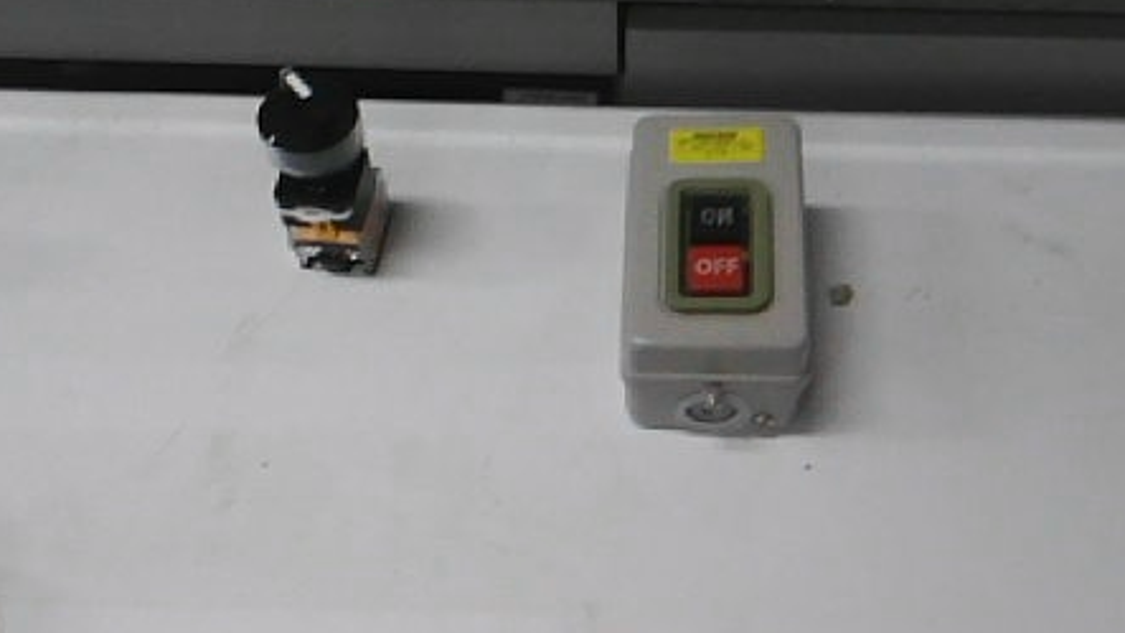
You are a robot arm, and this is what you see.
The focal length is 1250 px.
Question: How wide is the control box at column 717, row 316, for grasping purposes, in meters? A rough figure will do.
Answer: 0.06 m, roughly.

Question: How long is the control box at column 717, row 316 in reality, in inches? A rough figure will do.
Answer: Looks like 4 in.

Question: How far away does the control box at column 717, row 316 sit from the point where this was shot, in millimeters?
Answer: I'd estimate 383 mm.

